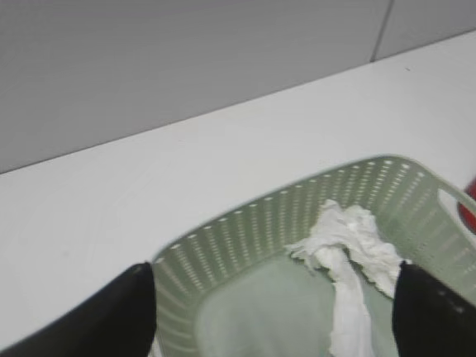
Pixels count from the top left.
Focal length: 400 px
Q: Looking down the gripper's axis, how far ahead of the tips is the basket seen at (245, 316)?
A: Approx. 15.5 cm
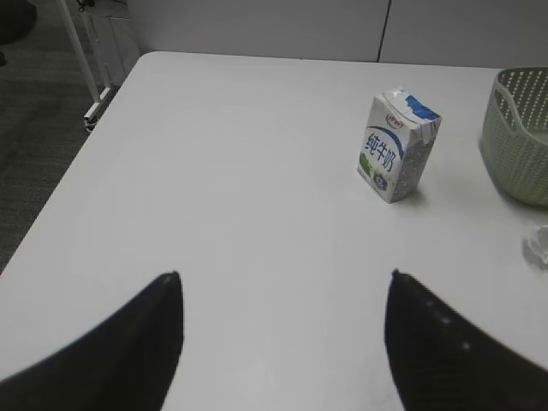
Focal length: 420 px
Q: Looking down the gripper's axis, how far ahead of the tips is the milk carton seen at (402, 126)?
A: Approx. 31.6 cm
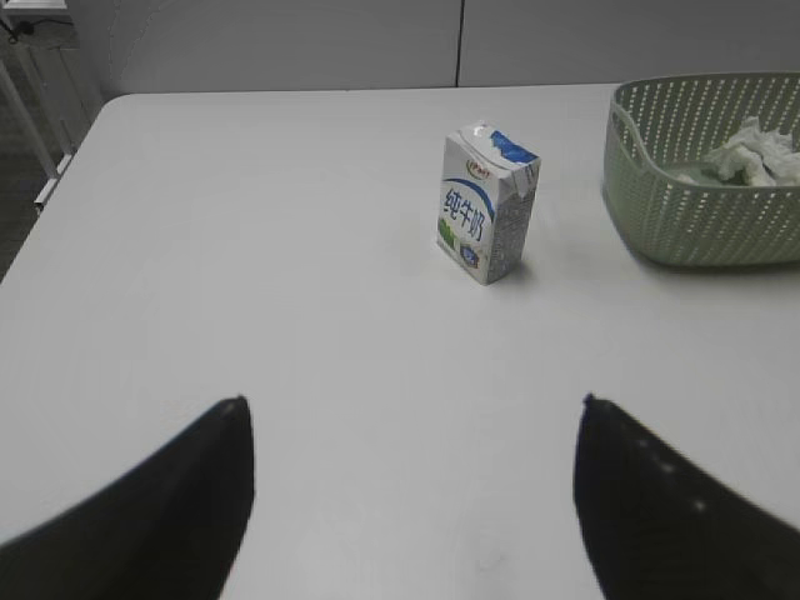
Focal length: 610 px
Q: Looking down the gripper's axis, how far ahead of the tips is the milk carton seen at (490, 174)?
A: Approx. 32.9 cm
